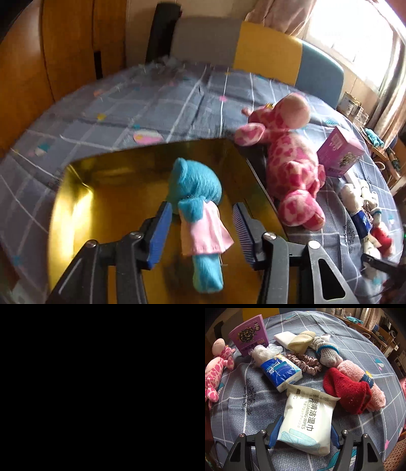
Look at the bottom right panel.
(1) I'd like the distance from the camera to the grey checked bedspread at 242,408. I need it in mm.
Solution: 119
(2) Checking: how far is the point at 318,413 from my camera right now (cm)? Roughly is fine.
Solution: 10
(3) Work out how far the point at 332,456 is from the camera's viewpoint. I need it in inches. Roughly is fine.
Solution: 3
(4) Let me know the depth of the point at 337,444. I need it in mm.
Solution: 60
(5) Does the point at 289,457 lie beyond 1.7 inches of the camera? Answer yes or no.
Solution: yes
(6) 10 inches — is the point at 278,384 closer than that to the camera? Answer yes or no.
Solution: yes
